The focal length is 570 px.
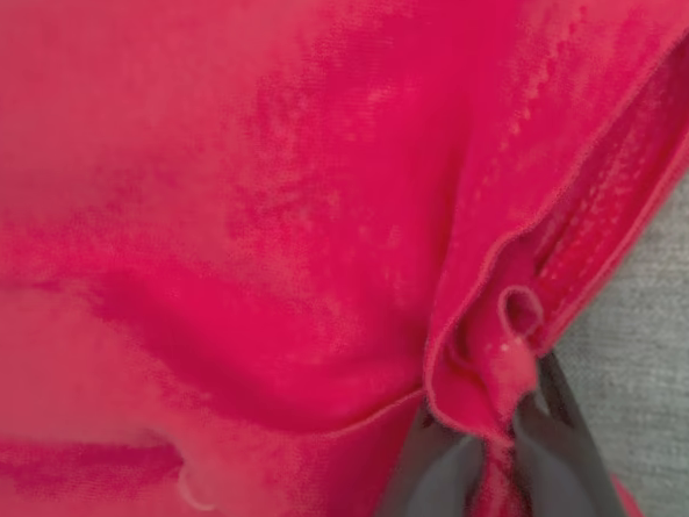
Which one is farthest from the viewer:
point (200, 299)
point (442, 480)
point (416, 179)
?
point (200, 299)

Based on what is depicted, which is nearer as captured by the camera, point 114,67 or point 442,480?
point 442,480

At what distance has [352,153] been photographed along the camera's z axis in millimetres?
97

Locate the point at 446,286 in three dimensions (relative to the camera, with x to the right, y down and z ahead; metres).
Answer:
(0.015, 0.004, 0.084)

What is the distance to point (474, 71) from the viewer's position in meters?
0.086

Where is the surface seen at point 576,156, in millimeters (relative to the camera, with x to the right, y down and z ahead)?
(30, -14, 72)

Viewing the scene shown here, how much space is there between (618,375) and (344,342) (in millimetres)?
46

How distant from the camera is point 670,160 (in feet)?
0.242

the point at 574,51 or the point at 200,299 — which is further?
the point at 200,299

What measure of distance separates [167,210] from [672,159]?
0.088 metres

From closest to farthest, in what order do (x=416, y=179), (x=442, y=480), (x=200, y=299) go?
(x=442, y=480), (x=416, y=179), (x=200, y=299)

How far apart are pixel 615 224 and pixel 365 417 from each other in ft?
0.172

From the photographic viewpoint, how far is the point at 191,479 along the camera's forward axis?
4.51 inches

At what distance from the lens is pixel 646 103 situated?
0.240 feet

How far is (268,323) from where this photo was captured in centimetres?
10.8

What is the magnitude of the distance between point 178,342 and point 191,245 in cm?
1.8

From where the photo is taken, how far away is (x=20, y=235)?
0.132m

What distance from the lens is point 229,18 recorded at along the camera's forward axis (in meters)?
0.104

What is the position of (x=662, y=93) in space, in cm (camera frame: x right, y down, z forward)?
(4.4, -2.3, 7.3)

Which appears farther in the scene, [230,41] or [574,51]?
[230,41]

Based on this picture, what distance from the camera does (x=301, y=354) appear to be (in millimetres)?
105

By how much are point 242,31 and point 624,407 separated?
0.289ft
